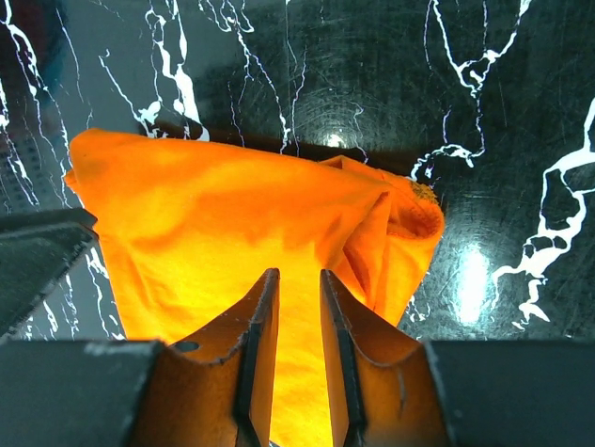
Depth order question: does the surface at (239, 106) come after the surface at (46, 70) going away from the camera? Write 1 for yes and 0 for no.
0
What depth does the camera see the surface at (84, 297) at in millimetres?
roughly 350 mm
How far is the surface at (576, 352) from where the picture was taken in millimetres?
roughly 33 mm
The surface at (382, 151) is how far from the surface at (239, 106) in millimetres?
roughly 80 mm
